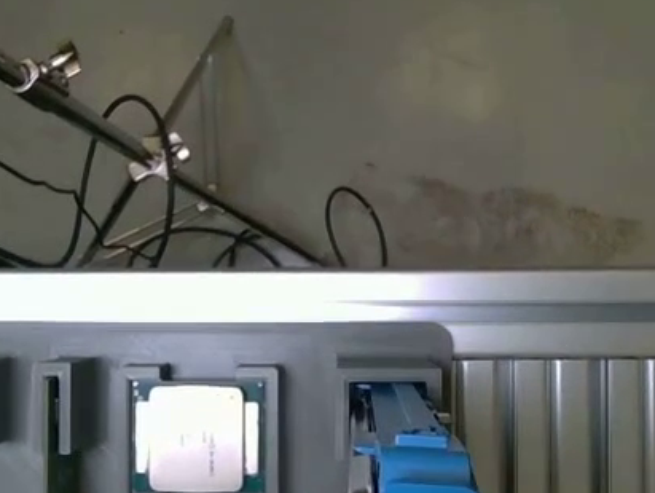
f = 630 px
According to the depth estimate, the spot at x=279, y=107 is 1.135m from the camera.
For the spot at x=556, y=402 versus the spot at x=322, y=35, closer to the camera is the spot at x=556, y=402.
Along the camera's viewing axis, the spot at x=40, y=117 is 1.160m out.
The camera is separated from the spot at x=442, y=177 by 1.117m.
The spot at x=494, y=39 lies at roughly 1.143m from the camera.
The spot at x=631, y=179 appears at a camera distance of 1.107m.
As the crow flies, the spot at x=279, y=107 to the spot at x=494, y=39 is 0.407m.
